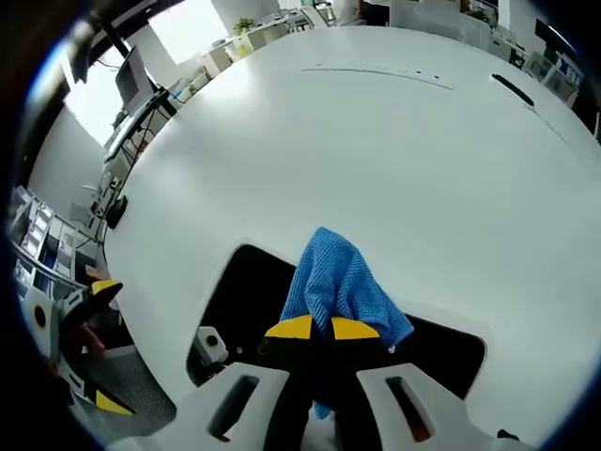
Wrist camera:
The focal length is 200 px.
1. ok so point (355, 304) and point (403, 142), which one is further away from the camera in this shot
Point (403, 142)
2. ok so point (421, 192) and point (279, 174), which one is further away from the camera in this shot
Point (279, 174)
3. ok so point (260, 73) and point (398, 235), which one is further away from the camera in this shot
Point (260, 73)
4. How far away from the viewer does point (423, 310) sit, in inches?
About 4.7 in
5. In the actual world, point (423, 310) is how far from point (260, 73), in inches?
About 22.8 in
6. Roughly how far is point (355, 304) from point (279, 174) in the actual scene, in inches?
About 6.1 in
